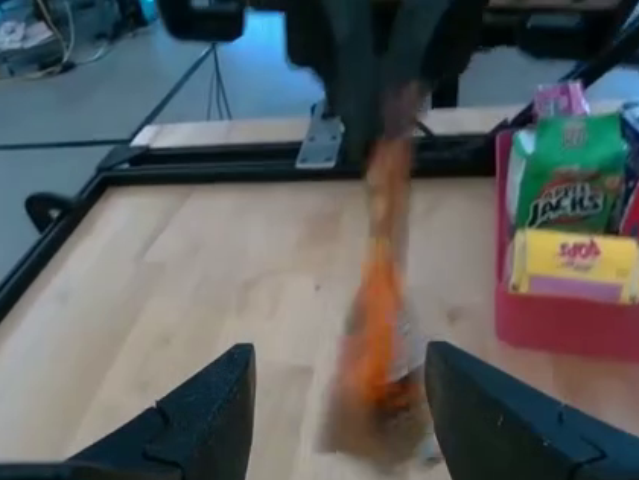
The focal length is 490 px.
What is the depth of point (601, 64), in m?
0.48
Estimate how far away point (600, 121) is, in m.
0.38
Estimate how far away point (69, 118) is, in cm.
316.0
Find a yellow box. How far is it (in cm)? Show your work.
Location: (566, 265)
Opposite edges: (574, 295), (580, 235)
Span in pixels = √((580 − 574)² + (295 − 235)²) = 60 px
True span ≈ 3.9 cm
Depth = focal length × true span / span in pixels = 490 × 3.9 / 60 = 31.9 cm
